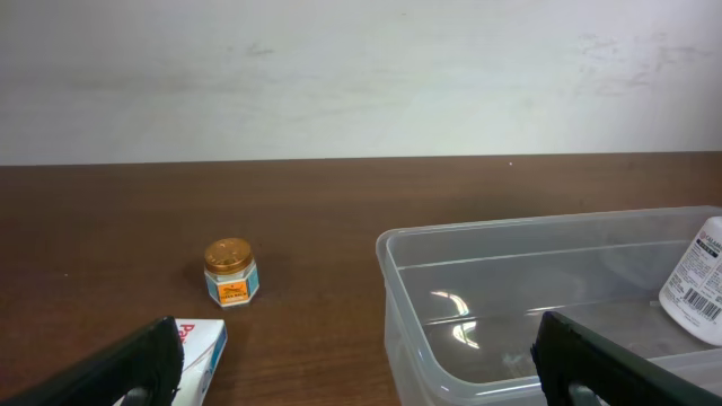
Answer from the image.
How far does the hand have to reach forward to get level with the small jar?
Answer: 17.8 centimeters.
Tell me whether the jaws would still fall short of the container at 477,275 once pushed 30 centimeters along their axis. Reply YES or NO.
Answer: NO.
side-to-side offset of the container at 477,275 from fingertips
Answer: Right 9.3 centimeters.
